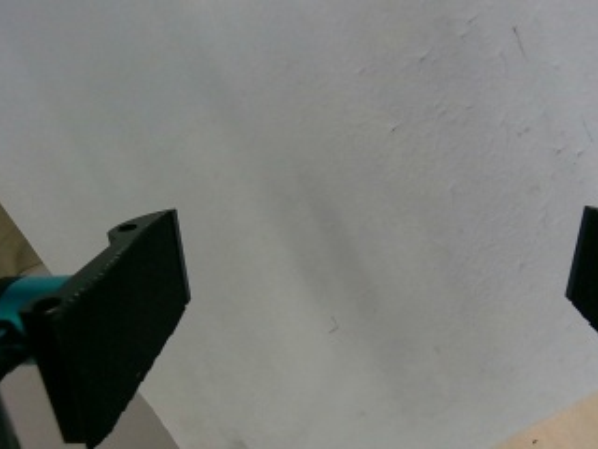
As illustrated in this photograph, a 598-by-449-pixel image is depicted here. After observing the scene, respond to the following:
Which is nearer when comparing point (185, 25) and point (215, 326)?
point (185, 25)

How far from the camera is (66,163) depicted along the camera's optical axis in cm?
18.6

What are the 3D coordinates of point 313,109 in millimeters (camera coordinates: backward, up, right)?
(-179, 50, 7)

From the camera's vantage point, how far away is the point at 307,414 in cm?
20.3

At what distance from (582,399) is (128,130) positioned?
25.8cm

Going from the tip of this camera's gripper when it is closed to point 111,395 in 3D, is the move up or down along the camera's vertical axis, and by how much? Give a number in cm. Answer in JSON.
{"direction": "down", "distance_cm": 2.3}

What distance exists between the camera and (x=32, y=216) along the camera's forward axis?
19.0cm

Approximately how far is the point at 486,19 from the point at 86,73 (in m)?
0.173

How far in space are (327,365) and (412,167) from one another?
103 mm

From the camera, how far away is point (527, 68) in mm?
172

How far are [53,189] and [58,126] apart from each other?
0.091 ft

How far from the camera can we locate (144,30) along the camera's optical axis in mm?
176

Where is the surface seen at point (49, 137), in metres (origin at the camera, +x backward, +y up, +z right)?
(-0.184, 0.037, -0.107)

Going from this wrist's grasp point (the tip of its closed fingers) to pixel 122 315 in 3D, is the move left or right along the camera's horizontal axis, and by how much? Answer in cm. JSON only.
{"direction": "left", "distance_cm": 5.1}

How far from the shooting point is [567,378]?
7.71 inches

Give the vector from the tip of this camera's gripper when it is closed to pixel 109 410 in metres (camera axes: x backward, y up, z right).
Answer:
(0.040, -0.025, -0.051)

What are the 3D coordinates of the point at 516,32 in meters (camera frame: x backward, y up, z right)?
(-0.170, 0.085, 0.096)

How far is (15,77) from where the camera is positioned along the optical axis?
0.181m

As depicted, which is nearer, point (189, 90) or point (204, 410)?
point (189, 90)

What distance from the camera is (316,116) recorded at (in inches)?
7.05

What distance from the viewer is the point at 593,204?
7.13 inches

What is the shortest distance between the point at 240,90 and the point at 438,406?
0.180m

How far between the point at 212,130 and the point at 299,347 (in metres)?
0.108

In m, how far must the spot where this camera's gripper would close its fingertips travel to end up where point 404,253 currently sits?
0.083
